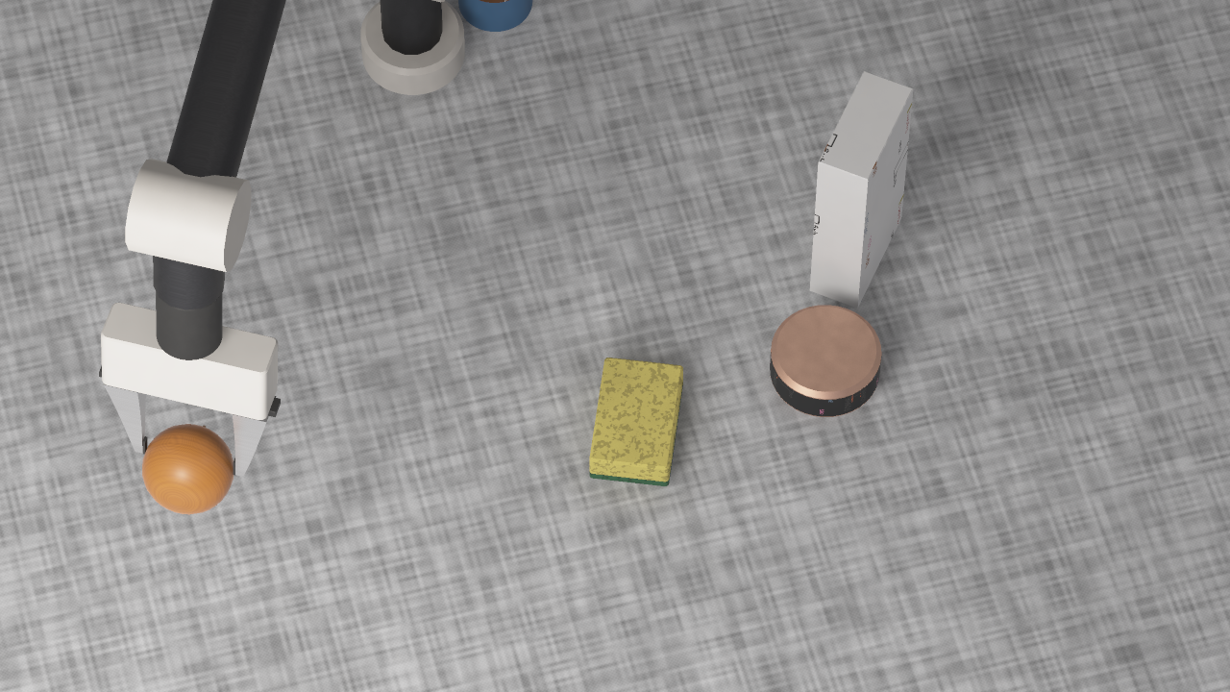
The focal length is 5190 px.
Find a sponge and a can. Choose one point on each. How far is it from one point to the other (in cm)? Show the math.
Sponge: at (636, 422), depth: about 394.9 cm
Can: at (825, 360), depth: about 397.0 cm
Difference across the image: about 15.2 cm
Depth difference = 397.0 - 394.9 = 2.1 cm
Distance = sqrt(difference across the image^2 + depth difference^2) = sqrt(15.2^2 + 2.1^2) = 15.3 cm
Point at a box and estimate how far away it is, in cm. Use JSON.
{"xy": [860, 188], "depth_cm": 389.6}
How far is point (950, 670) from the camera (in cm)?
386.9
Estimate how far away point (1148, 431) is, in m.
3.979
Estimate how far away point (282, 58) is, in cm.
415.9
